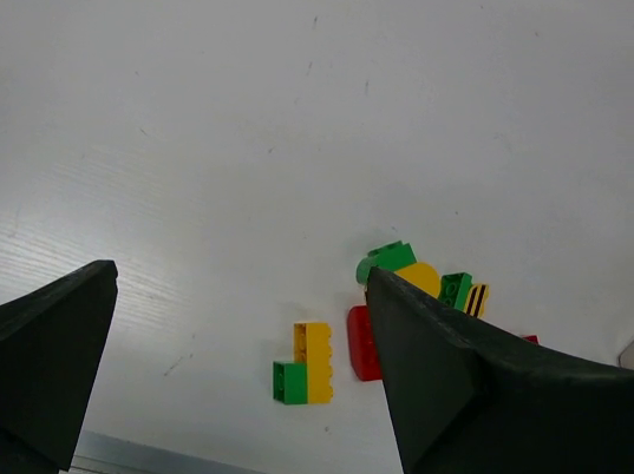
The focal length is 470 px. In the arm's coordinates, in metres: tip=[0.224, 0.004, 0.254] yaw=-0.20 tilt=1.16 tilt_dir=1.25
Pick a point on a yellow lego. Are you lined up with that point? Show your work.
Yellow lego: pixel (313, 351)
Spot straight below the gripper: (169, 318)
Error right in the picture ≈ 0.113 m
Error up in the picture ≈ -0.026 m
Picture right, in the arm's axes = (cos(yaw), sin(yaw)) = (cos(-0.20), sin(-0.20)) = (0.980, -0.199)
Picture up, in the arm's axes = (-sin(yaw), cos(yaw)) = (0.199, 0.980)
Move = error right × picture right + error up × picture up = 0.113 × (0.980, -0.199) + (-0.026) × (0.199, 0.980) = (0.106, -0.048) m
Target = tip + move = (0.224, 0.004) + (0.106, -0.048) = (0.330, -0.044) m
Length of the move = √(0.106² + (-0.048)²) = 0.116 m
Lined up (within 0.02 m)? 0.116 ≥ 0.02, so no
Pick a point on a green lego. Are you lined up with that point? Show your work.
Green lego: pixel (289, 375)
Spot straight below the gripper: (169, 318)
Error right in the picture ≈ 0.094 m
Error up in the picture ≈ -0.044 m
Picture right, in the arm's axes = (cos(yaw), sin(yaw)) = (cos(-0.20), sin(-0.20)) = (0.980, -0.199)
Picture up, in the arm's axes = (-sin(yaw), cos(yaw)) = (0.199, 0.980)
Move = error right × picture right + error up × picture up = 0.094 × (0.980, -0.199) + (-0.044) × (0.199, 0.980) = (0.083, -0.062) m
Target = tip + move = (0.224, 0.004) + (0.083, -0.062) = (0.307, -0.058) m
Length of the move = √(0.083² + (-0.062)²) = 0.104 m
Lined up (within 0.02 m)? 0.104 ≥ 0.02, so no
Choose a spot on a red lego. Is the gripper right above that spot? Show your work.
Red lego: pixel (364, 355)
Spot straight below the gripper: (169, 318)
Error right in the picture ≈ 0.164 m
Error up in the picture ≈ -0.029 m
Picture right, in the arm's axes = (cos(yaw), sin(yaw)) = (cos(-0.20), sin(-0.20)) = (0.980, -0.199)
Picture up, in the arm's axes = (-sin(yaw), cos(yaw)) = (0.199, 0.980)
Move = error right × picture right + error up × picture up = 0.164 × (0.980, -0.199) + (-0.029) × (0.199, 0.980) = (0.155, -0.061) m
Target = tip + move = (0.224, 0.004) + (0.155, -0.061) = (0.379, -0.057) m
Length of the move = √(0.155² + (-0.061)²) = 0.167 m
Lined up (within 0.02 m)? 0.167 ≥ 0.02, so no
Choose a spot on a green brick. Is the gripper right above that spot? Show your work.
Green brick: pixel (397, 255)
Spot straight below the gripper: (169, 318)
Error right in the picture ≈ 0.195 m
Error up in the picture ≈ 0.057 m
Picture right, in the arm's axes = (cos(yaw), sin(yaw)) = (cos(-0.20), sin(-0.20)) = (0.980, -0.199)
Picture up, in the arm's axes = (-sin(yaw), cos(yaw)) = (0.199, 0.980)
Move = error right × picture right + error up × picture up = 0.195 × (0.980, -0.199) + 0.057 × (0.199, 0.980) = (0.202, 0.017) m
Target = tip + move = (0.224, 0.004) + (0.202, 0.017) = (0.426, 0.021) m
Length of the move = √(0.202² + 0.017²) = 0.203 m
Lined up (within 0.02 m)? 0.203 ≥ 0.02, so no
